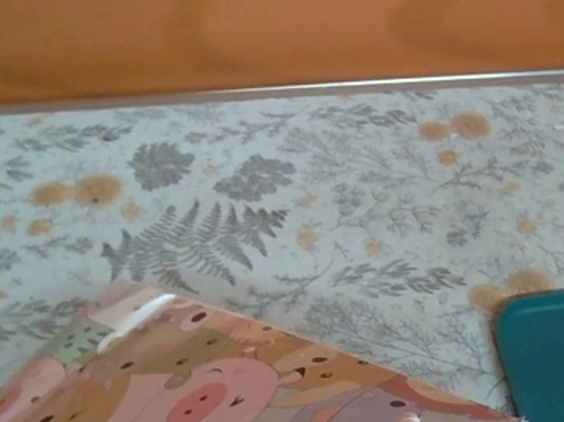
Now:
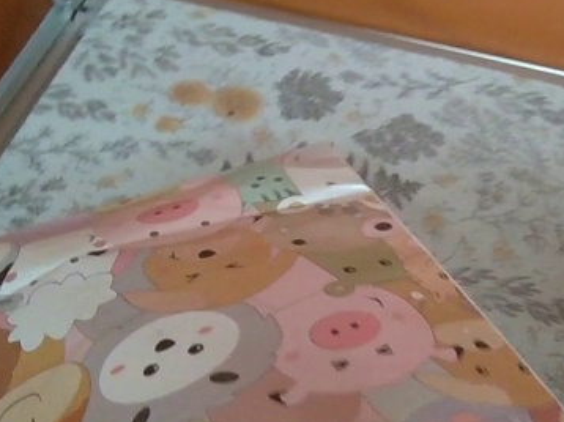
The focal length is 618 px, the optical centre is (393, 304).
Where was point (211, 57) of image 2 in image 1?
[60, 156]
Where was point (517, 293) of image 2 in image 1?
[396, 275]
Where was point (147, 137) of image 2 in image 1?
[23, 245]
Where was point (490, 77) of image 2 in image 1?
[319, 103]
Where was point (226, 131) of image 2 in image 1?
[95, 217]
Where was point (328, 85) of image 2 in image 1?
[177, 150]
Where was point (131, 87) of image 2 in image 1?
out of view
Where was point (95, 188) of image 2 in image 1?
out of view
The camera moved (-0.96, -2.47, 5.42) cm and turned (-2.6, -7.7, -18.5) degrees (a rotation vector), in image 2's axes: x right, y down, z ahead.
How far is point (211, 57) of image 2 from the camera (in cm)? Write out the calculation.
Match in image 1: (60, 156)
Lens distortion: small
Corrected for the turn = (60, 156) rotated by (2.6, 7.7, 18.5) degrees = (219, 54)
Shift in x = 219 - 211 = 8 px, too small to triangulate
Depth by eye: about 52.9 cm
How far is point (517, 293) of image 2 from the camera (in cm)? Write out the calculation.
Match in image 1: (396, 275)
Lens distortion: small
Corrected for the turn = (396, 275) rotated by (2.6, 7.7, 18.5) degrees = (492, 263)
Shift in y = 263 - 293 = -30 px
Pixels from centre = 263 - 304 = -41 px
Depth = (focal length * move down - pixels from centre * move ahead) / shift = (618 * (-2.47) - (-41) * 5.42) / (-30) = (-1526.46 - (-222.22)) / (-30) = -1304.24 / (-30) = 43.5 cm
